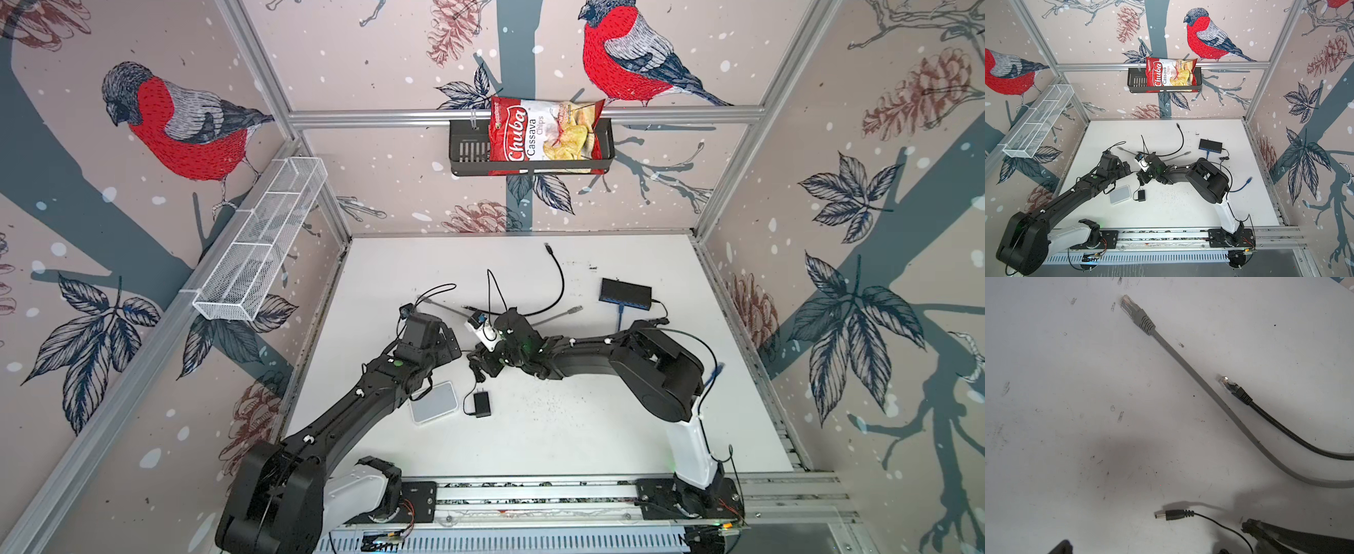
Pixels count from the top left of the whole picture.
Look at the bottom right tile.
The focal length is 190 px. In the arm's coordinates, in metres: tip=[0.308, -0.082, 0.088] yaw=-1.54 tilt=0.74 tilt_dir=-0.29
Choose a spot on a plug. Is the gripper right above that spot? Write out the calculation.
Plug: at (1172, 515)
Spot straight below the gripper: (1135, 523)
Error right in the picture ~ 0.033 m
Error up in the picture ~ 0.005 m
Picture right, in the arm's axes = (cos(yaw), sin(yaw)) = (cos(-1.54), sin(-1.54)) = (0.031, -1.000)
Picture up, in the arm's axes = (-sin(yaw), cos(yaw)) = (1.000, 0.031)
Move = error right * picture right + error up * picture up = 0.033 * (0.031, -1.000) + 0.005 * (1.000, 0.031) = (0.006, -0.033) m
Goal = tip + move = (0.308, -0.082) + (0.006, -0.033) = (0.314, -0.115) m
Distance to move = sqrt(0.006**2 + (-0.033)**2) = 0.034 m
Lined up (within 0.02 m)? 0.034 >= 0.02, so no
